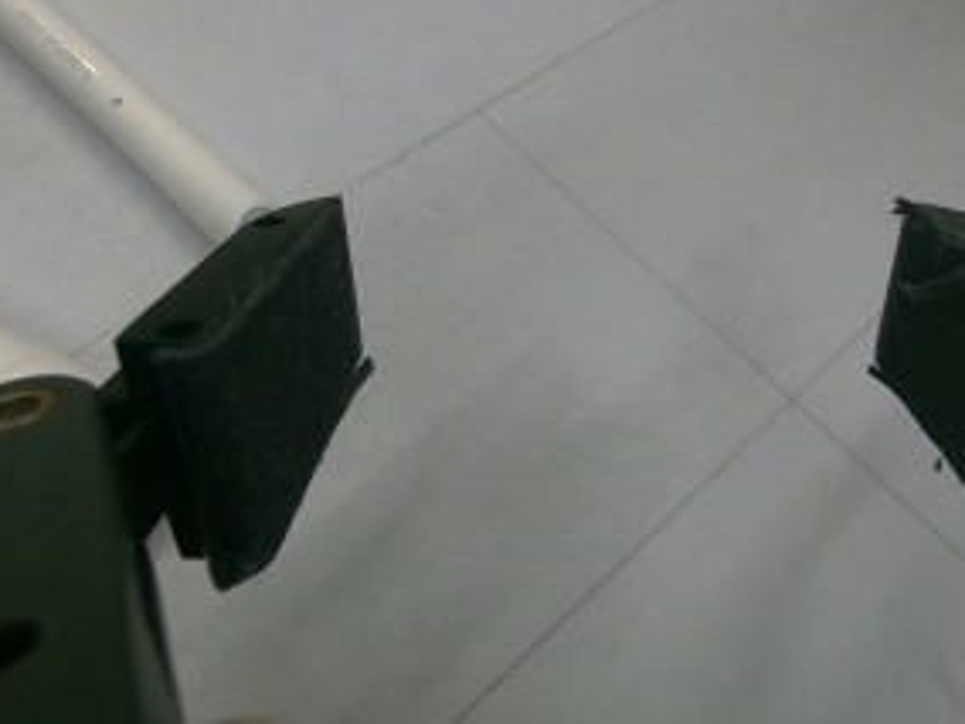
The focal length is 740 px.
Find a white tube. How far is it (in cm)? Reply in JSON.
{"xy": [171, 154], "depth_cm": 14.3}
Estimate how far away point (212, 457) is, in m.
0.072
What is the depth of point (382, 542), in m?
0.120
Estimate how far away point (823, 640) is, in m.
0.116
